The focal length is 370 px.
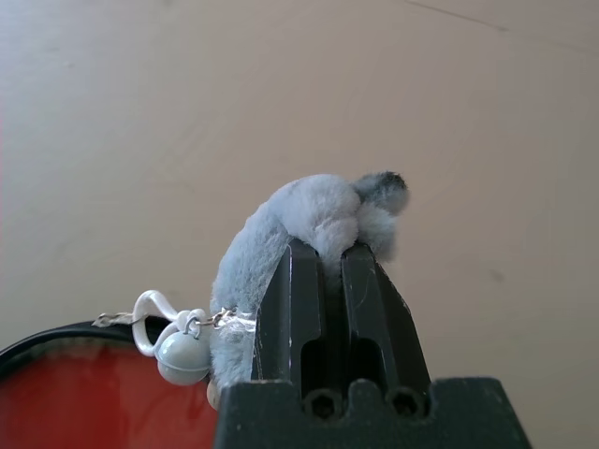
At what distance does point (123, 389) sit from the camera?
172 mm

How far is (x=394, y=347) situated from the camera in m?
0.076

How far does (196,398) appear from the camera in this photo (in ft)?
0.532

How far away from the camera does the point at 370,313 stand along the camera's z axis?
0.083 m

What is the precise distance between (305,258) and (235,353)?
0.038m

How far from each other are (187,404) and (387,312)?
12.0 centimetres

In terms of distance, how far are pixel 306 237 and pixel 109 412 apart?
0.446 feet

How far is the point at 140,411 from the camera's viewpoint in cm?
16.5

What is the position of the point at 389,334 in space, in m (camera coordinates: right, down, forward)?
(0.020, 0.023, 0.078)

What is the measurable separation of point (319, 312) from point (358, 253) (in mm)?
26

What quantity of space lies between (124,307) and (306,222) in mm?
149

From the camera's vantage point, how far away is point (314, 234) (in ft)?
0.346

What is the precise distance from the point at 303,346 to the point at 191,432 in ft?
0.370

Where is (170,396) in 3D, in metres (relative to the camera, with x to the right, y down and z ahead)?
(-0.056, 0.078, 0.166)

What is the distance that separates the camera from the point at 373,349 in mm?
77

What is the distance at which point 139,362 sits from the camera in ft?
0.577

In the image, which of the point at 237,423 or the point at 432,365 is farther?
the point at 432,365

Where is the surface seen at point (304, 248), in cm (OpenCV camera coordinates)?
(0.3, 0.7, 10.5)

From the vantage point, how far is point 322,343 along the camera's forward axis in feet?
0.256
